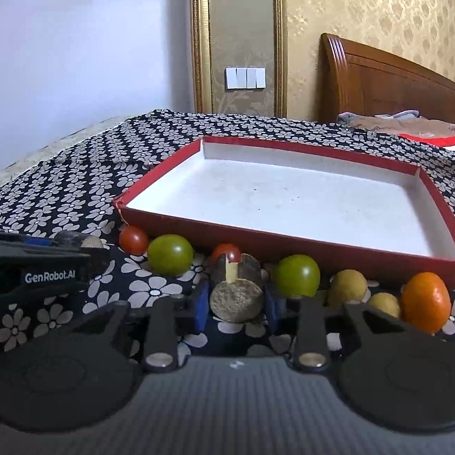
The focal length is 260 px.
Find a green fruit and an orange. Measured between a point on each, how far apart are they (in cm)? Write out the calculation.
Green fruit: pixel (170, 253), depth ≈ 18.6 cm
Orange: pixel (425, 303), depth ≈ 12.7 cm
Gap across the image ≈ 17.0 cm
Depth gap = 18.6 - 12.7 = 5.9 cm
Distance = sqrt(gap across the image^2 + depth gap^2) = sqrt(17.0^2 + 5.9^2) = 18.0 cm
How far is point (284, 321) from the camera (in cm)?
9.3
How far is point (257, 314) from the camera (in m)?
0.13
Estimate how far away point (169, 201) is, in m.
0.29
